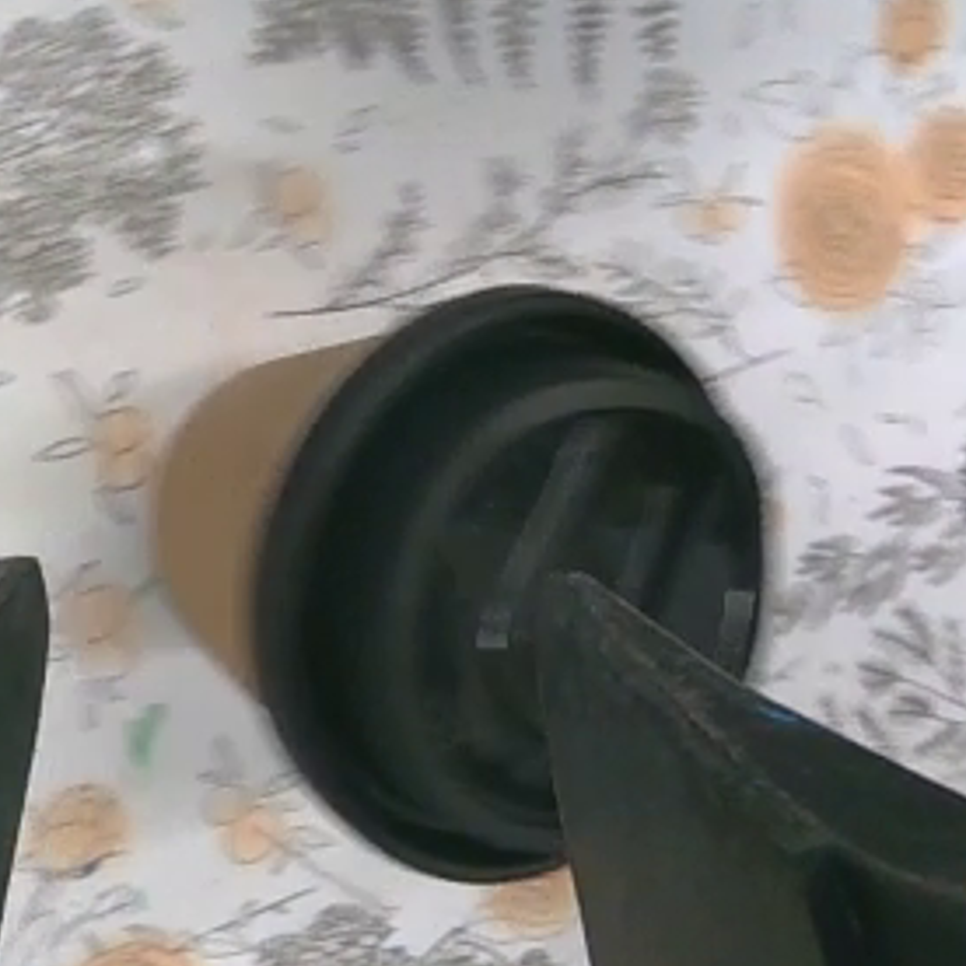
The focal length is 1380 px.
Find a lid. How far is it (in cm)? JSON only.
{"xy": [523, 439], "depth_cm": 18.5}
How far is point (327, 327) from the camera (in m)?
0.291
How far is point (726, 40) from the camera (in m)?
0.329
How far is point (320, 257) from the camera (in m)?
0.289
